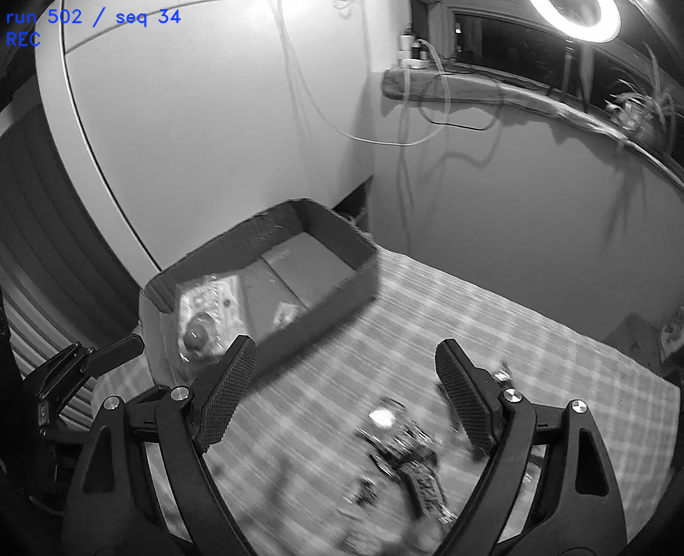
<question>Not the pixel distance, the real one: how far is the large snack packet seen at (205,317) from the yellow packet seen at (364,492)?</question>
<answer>Somewhere around 21.8 cm.</answer>
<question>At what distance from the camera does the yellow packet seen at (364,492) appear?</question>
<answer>Approximately 15.5 cm.</answer>
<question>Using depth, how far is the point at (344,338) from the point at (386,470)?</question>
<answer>The distance is about 14.2 cm.</answer>
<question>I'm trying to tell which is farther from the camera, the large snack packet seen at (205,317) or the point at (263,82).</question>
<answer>The point at (263,82).</answer>
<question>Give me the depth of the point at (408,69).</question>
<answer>49.2 cm or so.</answer>
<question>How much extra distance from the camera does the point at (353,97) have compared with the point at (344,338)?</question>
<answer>27.2 cm more distance.</answer>
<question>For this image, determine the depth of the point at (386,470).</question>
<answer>Estimated at 17.2 cm.</answer>
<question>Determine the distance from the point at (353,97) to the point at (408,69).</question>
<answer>My estimate is 15.8 cm.</answer>
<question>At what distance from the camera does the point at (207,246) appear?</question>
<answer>That's 30.8 cm.</answer>
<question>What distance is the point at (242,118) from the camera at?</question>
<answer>Roughly 34.9 cm.</answer>
